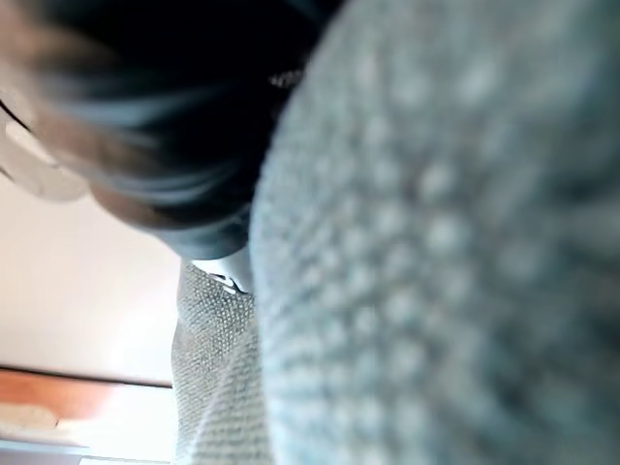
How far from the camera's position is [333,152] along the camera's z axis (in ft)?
0.16

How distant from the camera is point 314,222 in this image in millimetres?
53

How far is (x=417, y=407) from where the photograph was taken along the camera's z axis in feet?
0.13

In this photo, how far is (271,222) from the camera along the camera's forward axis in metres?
0.06

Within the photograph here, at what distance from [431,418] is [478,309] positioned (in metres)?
0.02

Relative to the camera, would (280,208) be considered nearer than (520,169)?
No

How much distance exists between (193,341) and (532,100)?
0.12m

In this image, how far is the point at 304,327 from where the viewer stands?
2.15 inches

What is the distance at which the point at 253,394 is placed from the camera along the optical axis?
0.08 m

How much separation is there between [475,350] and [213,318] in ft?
0.29

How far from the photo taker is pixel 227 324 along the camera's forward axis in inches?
4.30

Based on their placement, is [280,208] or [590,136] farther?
[280,208]

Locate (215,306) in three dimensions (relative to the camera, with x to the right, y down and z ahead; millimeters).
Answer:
(-29, 22, 111)

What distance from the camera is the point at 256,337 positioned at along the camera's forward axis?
85mm

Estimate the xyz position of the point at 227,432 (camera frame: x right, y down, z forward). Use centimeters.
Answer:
(-1.7, 4.7, 7.8)

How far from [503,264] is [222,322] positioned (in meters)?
0.09

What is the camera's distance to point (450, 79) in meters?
0.04

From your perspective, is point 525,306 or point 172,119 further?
point 172,119

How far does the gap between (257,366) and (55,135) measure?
6.7 cm

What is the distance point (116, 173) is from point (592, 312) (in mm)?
78

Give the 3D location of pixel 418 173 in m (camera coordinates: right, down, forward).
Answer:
(0.016, -0.010, 0.041)
